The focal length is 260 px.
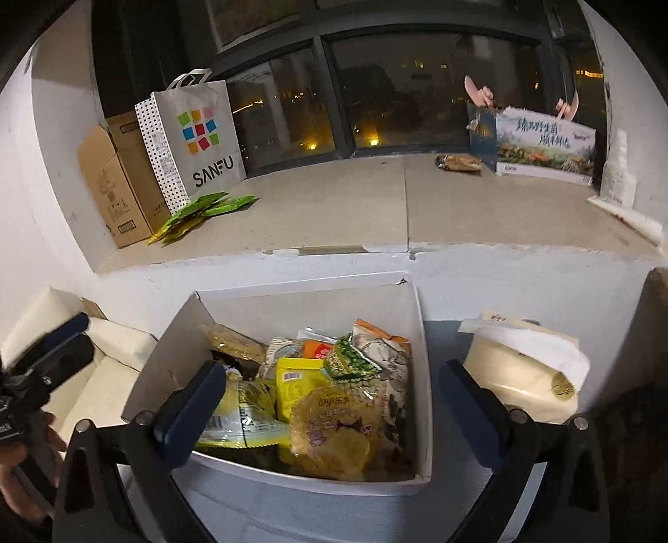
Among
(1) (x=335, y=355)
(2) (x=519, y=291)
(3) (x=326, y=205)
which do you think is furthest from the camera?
(3) (x=326, y=205)

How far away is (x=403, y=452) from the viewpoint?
19.5cm

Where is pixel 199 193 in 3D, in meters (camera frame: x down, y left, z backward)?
(-0.278, 0.375, -0.643)

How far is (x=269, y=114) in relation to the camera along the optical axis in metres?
0.70

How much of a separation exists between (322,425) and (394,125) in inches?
30.58

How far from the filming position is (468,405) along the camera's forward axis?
0.08m

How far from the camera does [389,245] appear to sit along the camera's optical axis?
0.30 meters

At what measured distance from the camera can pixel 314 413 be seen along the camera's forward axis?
18.6 cm

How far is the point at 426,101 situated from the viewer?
0.56m

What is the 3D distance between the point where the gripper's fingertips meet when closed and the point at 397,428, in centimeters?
13.2

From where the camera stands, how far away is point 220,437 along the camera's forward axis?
173mm

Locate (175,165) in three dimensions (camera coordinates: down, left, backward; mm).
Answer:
(-336, 414, -548)

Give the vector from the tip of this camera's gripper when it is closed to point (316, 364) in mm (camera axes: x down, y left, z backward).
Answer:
(47, 15, -150)

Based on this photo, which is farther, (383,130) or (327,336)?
(383,130)

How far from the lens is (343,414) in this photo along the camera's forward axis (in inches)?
7.26

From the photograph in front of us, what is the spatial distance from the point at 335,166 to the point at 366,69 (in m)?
0.33

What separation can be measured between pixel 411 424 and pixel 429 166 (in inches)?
21.54

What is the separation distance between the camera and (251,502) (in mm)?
199

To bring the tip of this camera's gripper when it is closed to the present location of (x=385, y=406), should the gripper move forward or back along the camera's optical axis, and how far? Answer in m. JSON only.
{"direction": "forward", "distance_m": 0.082}

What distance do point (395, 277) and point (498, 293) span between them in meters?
0.15

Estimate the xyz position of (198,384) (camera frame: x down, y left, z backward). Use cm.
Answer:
(3.7, 5.1, -8.6)

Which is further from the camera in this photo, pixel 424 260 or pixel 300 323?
pixel 300 323

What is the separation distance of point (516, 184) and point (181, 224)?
73.0 centimetres

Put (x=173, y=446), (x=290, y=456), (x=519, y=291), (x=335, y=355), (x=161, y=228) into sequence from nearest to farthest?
(x=173, y=446)
(x=290, y=456)
(x=335, y=355)
(x=519, y=291)
(x=161, y=228)

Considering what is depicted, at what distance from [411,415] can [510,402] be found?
0.10 m

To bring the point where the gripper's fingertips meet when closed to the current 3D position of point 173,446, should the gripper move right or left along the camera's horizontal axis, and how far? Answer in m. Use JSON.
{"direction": "left", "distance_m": 0.051}

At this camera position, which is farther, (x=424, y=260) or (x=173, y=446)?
(x=424, y=260)
